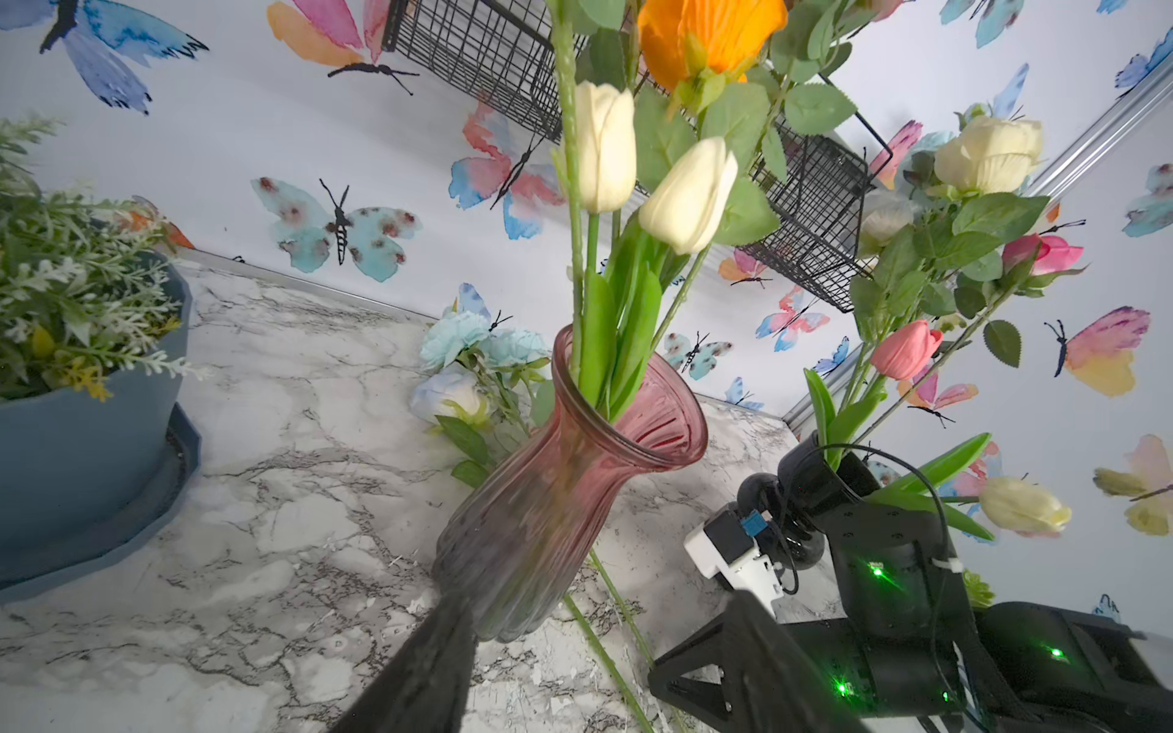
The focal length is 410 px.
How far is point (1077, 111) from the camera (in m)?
0.609
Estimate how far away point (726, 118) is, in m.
0.214
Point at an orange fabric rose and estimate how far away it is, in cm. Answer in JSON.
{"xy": [730, 26], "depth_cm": 19.2}
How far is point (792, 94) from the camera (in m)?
0.250
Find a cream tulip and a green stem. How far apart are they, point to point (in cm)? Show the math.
Cream tulip: pixel (682, 212), depth: about 17.0 cm
Green stem: pixel (584, 624), depth: about 34.7 cm
Gap in the image plane: about 26.4 cm
Depth gap = 34.7 - 17.0 = 17.7 cm
Total distance = sqrt(gap in the image plane^2 + depth gap^2) = sqrt(26.4^2 + 17.7^2) = 31.8 cm
